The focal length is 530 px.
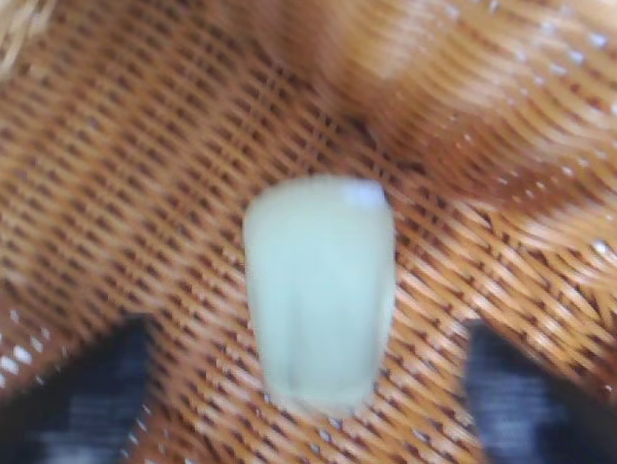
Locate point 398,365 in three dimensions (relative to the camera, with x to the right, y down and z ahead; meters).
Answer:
(0.029, 0.043, 0.173)

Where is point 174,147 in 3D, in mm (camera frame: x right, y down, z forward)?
(-44, -28, 175)

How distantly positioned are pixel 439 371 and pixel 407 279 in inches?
1.21

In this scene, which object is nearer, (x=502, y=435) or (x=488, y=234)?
(x=502, y=435)

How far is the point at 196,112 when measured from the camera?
0.174 meters

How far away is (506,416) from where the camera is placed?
10.5cm

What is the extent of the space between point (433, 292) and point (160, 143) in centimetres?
10.2

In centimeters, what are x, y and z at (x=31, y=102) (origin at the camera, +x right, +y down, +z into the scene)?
(-9.2, -4.3, 17.6)

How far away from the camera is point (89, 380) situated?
0.094 metres

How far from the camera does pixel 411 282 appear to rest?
172 millimetres

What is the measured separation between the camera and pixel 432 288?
172 millimetres

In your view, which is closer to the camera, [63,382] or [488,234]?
[63,382]

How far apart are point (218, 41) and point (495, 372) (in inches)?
5.15

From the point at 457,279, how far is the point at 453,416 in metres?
0.043

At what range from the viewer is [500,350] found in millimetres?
107

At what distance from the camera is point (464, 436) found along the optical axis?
0.172 metres

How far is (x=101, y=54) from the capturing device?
0.575 feet

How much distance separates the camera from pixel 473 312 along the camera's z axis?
17.1 cm

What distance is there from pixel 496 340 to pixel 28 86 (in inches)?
6.44

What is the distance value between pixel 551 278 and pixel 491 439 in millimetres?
76
